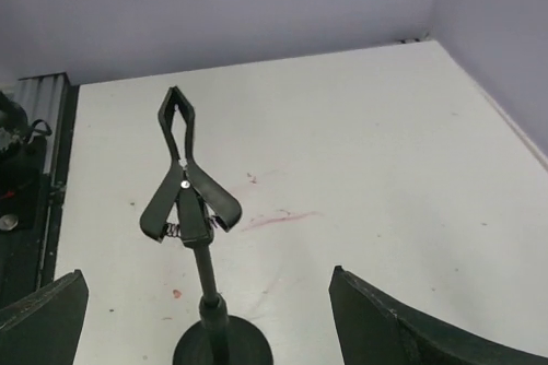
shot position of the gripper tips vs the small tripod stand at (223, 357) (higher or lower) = higher
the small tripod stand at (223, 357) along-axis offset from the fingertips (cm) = 10.2
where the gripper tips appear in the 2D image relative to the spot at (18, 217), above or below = below
